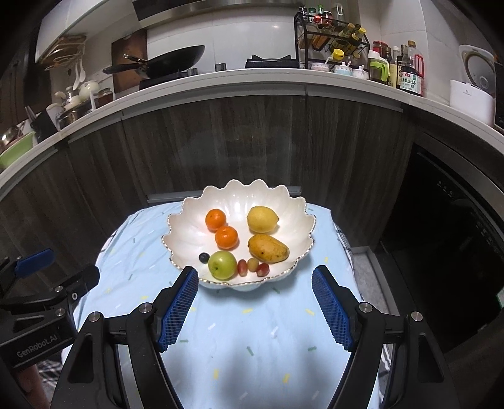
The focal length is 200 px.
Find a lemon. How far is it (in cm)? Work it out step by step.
Location: (262, 219)
Opposite edges: (247, 219), (278, 219)
Span in the image = 278 - 247 = 31 px
True span ~ 6.4 cm
Depth = focal length * true span / span in the image = 200 * 6.4 / 31 = 41.3 cm
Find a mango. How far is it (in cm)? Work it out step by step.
Location: (268, 248)
Opposite edges: (249, 238), (284, 260)
Span in the image = sqrt((284 - 249)**2 + (260 - 238)**2) = 41 px
True span ~ 7.4 cm
Depth = focal length * true span / span in the image = 200 * 7.4 / 41 = 36.1 cm
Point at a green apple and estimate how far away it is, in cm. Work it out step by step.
Location: (221, 265)
Opposite edges: (215, 252), (230, 278)
Span in the image = sqrt((230 - 215)**2 + (278 - 252)**2) = 30 px
True span ~ 5.0 cm
Depth = focal length * true span / span in the image = 200 * 5.0 / 30 = 33.3 cm
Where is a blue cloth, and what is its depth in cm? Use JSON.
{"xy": [252, 330], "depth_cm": 25.5}
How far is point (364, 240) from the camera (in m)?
0.825
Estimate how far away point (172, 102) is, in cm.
46.3
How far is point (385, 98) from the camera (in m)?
0.427
